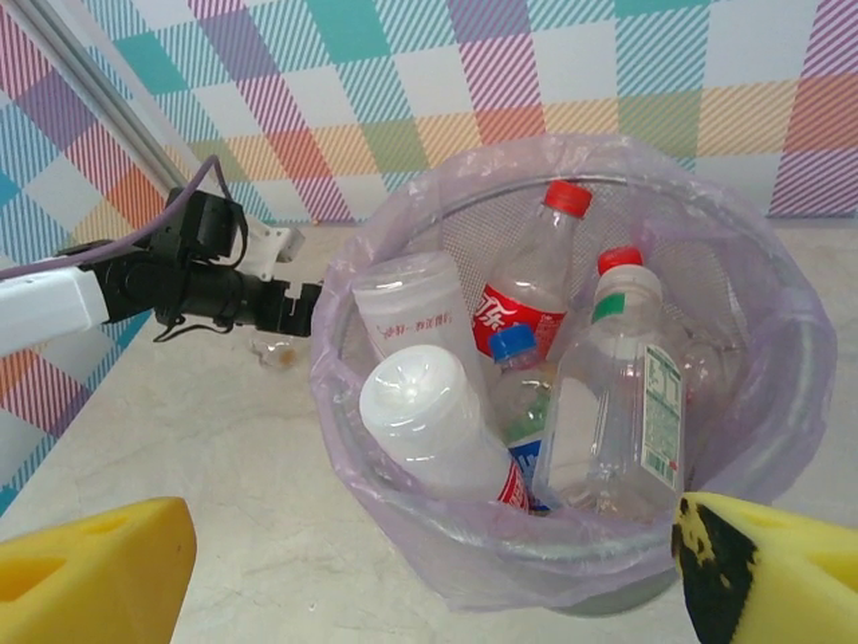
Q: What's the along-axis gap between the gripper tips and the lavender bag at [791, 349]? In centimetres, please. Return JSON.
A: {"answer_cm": 14}
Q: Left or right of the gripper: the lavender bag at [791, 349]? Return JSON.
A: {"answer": "right"}
